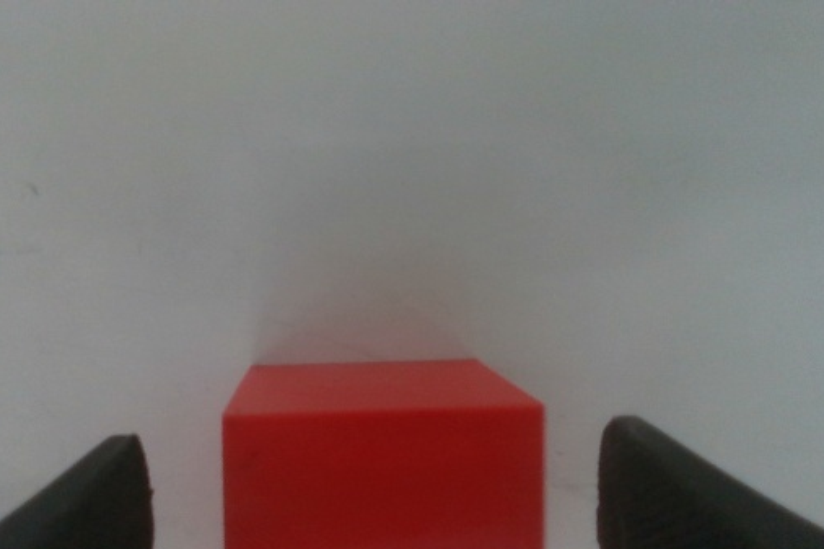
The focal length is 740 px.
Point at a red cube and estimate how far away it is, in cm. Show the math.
Position in the image: (383, 453)
Endpoints: (223, 473), (543, 473)
Apparent size = 543 - 223 = 320 px
Actual size ≈ 5.8 cm
Distance = focal length * actual size / apparent size = 740 * 5.8 / 320 = 13.4 cm
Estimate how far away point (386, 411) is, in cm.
12.4
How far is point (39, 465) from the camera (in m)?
0.17
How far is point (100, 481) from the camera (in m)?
0.10
